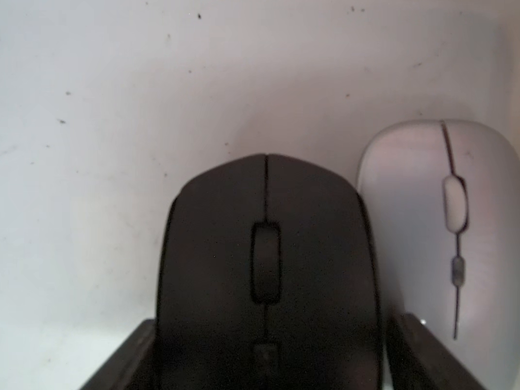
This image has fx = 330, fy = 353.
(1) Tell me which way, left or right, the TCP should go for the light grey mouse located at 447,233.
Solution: right
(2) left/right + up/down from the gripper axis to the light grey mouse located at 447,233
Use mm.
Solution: right 51 / up 26
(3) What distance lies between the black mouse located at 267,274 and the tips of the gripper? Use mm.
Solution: 31
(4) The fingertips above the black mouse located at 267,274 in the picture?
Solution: no
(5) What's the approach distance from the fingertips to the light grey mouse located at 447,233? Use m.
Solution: 0.015
